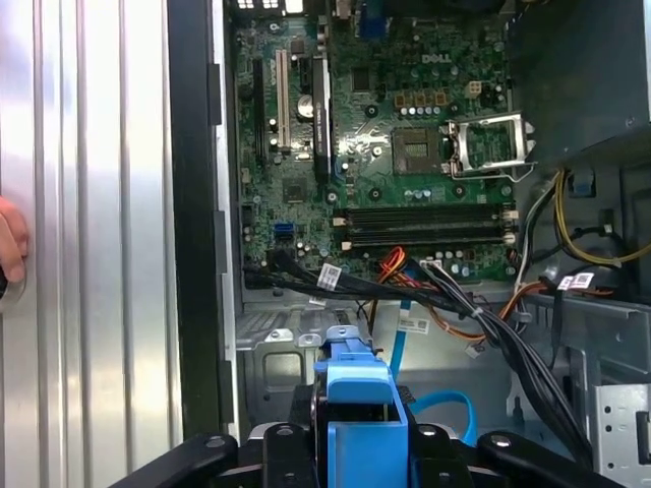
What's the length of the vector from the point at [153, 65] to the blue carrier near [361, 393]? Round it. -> About 38 cm apart.
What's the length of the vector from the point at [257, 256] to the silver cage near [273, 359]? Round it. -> About 10 cm apart.
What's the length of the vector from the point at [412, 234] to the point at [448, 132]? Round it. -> About 10 cm apart.
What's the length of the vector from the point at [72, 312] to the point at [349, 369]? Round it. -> About 35 cm apart.
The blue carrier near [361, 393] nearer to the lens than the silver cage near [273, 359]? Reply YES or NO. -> YES
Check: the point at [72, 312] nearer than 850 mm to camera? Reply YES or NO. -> YES
